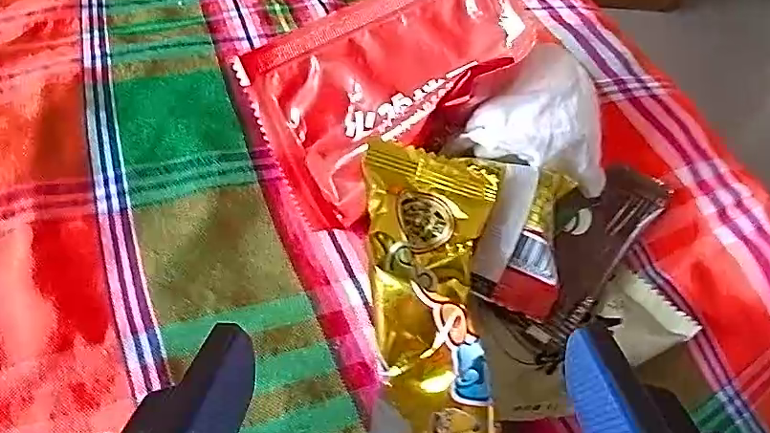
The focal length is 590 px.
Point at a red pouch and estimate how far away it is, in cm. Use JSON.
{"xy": [392, 75], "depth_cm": 18.3}
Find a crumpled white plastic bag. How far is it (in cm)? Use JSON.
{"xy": [539, 111], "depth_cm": 17.4}
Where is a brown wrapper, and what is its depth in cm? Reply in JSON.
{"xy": [612, 235], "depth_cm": 18.4}
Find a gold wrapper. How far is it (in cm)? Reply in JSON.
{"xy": [441, 352], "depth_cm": 12.3}
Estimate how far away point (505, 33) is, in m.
0.179
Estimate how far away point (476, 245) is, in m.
0.162
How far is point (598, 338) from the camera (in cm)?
10.6
